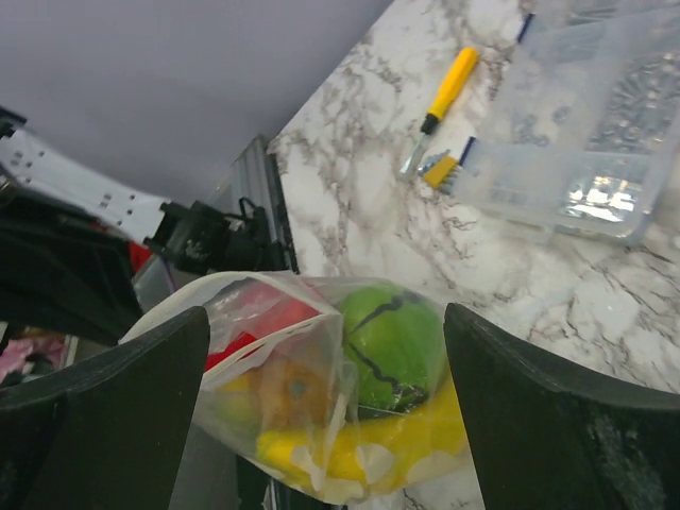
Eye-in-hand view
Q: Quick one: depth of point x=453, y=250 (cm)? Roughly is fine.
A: 37 centimeters
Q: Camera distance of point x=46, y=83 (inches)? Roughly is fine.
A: 25 inches
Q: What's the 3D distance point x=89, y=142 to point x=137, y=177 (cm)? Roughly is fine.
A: 10 centimeters
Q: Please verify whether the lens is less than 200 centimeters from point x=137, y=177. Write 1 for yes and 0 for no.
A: 1
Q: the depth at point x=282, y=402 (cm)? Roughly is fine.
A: 23 centimeters
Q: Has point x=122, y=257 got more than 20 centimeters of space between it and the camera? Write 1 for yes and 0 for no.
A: 1
